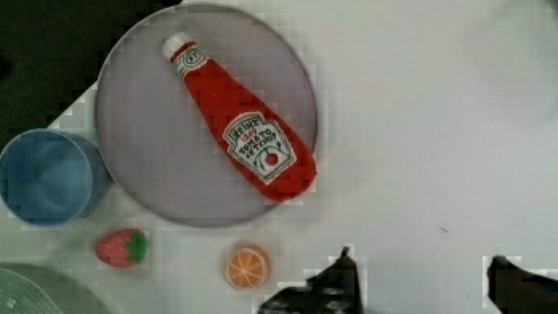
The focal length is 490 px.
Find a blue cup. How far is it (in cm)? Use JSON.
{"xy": [47, 175], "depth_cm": 54.5}
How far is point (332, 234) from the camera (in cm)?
57.0
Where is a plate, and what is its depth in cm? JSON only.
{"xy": [143, 151], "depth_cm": 55.8}
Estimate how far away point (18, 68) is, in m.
1.221
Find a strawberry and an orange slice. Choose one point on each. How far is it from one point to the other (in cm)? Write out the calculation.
Strawberry: at (122, 247), depth ≈ 54.6 cm
Orange slice: at (247, 266), depth ≈ 56.0 cm
Offset across the image ≈ 13.7 cm
Depth offset = 56.0 - 54.6 = 1.4 cm
Distance = √(offset across the image² + depth offset²) = √(13.7² + 1.4²) = 13.8 cm
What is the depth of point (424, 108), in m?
0.584
